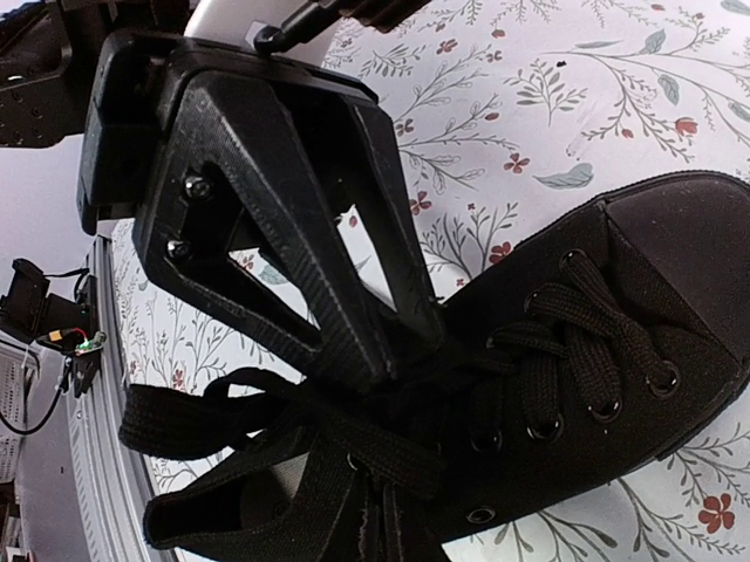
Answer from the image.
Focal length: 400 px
Question: In the tool frame, what's the up-or-down component of the offset to the shoe at x=598, y=348 from the tool axis, in cm?
Answer: About 3.4 cm up.

Question: left or right of the gripper, the shoe at x=598, y=348?
Answer: Right!

Question: What is the depth gap between the gripper fingertips and the shoe at x=598, y=348, along the approach direction only, in cm?
Answer: 1.0 cm ahead.

